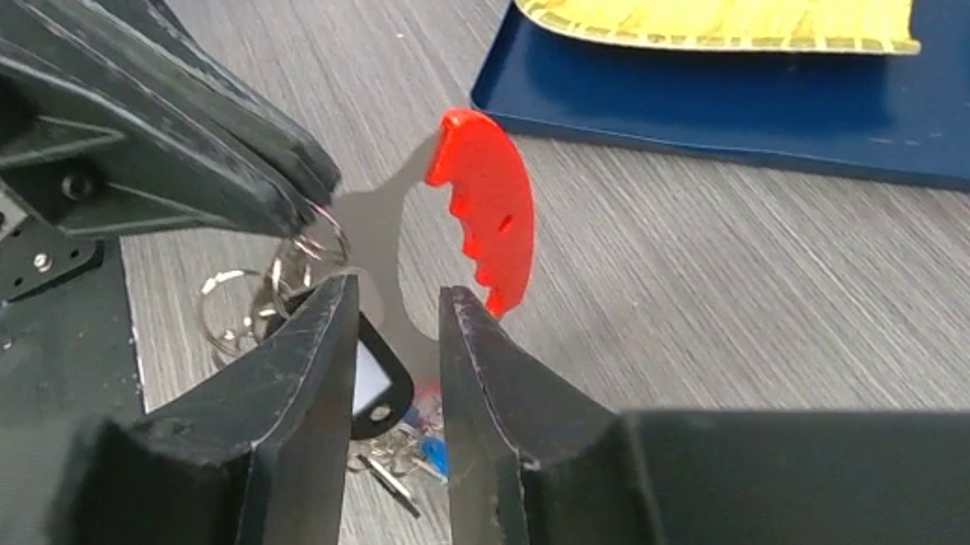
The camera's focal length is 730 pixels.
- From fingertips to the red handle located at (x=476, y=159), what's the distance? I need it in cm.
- 4.0 cm
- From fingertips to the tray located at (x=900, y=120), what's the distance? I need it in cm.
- 31.8 cm
